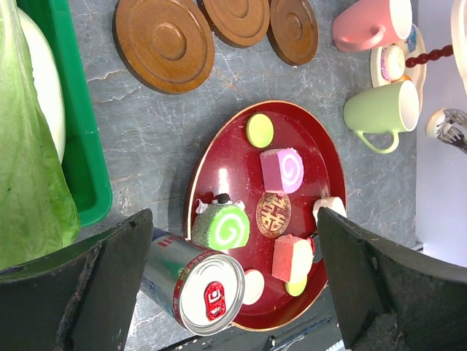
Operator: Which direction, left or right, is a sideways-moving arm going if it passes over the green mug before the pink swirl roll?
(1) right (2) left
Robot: 2
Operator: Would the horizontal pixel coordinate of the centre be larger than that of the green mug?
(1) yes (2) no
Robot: 2
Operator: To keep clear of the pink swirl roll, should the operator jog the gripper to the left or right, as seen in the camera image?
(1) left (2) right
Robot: 1
